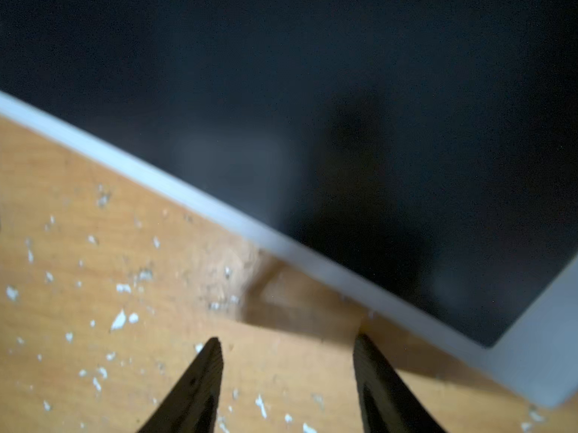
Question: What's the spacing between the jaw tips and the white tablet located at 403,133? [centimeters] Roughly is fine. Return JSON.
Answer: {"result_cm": 8}

